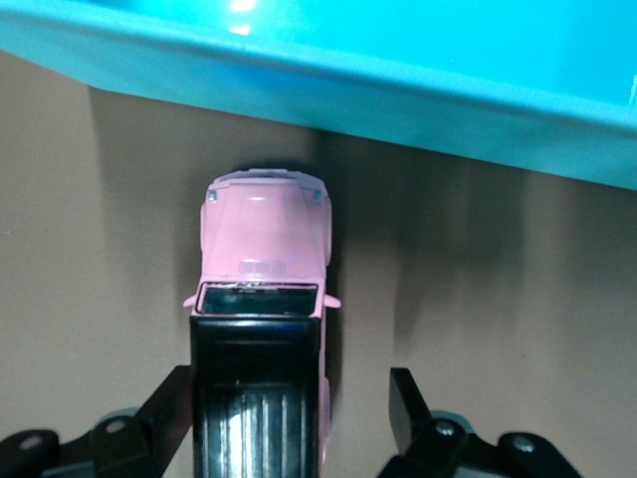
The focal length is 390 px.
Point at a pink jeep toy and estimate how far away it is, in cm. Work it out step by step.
Location: (260, 303)
Endpoints: (191, 323), (323, 323)
Size in the image = 323 − 191 = 132 px
Physical size ≈ 4.6 cm
Depth = focal length × physical size / size in the image = 390 × 4.6 / 132 = 13.6 cm
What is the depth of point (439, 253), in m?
0.173
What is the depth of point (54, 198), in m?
0.171
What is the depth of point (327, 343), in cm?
17.8
